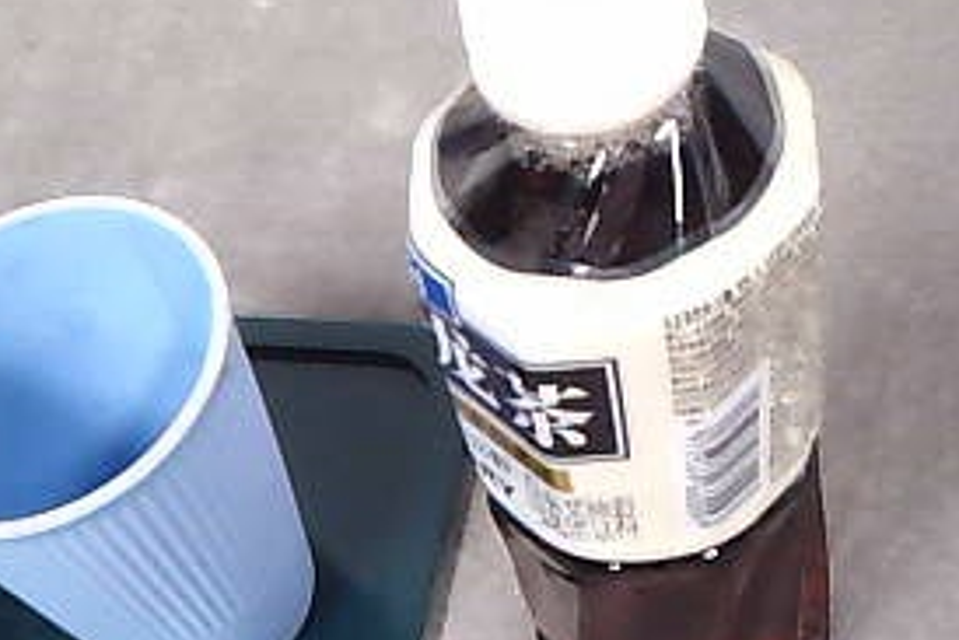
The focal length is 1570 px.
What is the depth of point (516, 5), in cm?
20.3
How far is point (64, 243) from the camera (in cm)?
34.4
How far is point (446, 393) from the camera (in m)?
0.413
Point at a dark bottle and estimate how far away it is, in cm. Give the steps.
Position in the image: (628, 368)
Endpoints: (433, 316), (822, 306)
Apparent size = sqrt((822 - 433)**2 + (316 - 306)**2) = 389 px
Physical size ~ 5.8 cm
Distance from the camera = focal length * physical size / apparent size = 1570 * 5.8 / 389 = 23.4 cm
